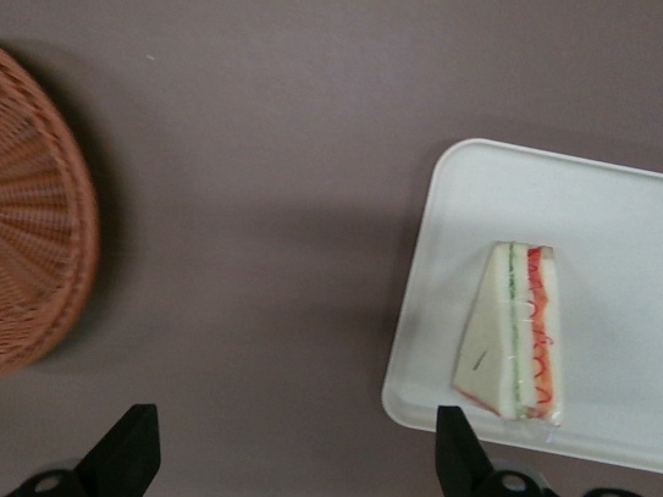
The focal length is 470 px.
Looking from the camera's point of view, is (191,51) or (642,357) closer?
(191,51)

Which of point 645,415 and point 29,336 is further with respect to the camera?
point 645,415

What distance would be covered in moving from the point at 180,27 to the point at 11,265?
251mm

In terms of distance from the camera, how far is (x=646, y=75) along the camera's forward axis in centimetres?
36.6

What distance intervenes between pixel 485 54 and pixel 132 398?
1.448 ft

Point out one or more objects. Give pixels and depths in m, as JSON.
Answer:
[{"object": "basket", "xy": [4, 205], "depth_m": 0.402}, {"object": "tray", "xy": [626, 231], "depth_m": 0.393}, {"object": "sandwich", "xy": [515, 347], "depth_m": 0.343}]

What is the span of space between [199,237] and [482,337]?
0.834ft

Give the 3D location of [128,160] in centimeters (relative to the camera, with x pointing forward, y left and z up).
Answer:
(40.3, 17.1, 7.4)

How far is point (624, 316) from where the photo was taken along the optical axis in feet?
1.35

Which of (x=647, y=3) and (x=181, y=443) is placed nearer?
(x=647, y=3)

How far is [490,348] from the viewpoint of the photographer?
36.2cm

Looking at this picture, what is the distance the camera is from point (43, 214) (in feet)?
1.32

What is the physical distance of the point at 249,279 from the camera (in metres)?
0.42

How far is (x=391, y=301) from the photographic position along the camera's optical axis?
42.1cm

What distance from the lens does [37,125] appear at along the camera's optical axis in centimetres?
35.2

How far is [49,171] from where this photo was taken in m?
0.39

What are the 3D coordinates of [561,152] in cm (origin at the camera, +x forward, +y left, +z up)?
(38.2, -18.6, 7.8)

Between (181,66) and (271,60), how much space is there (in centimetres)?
7.3
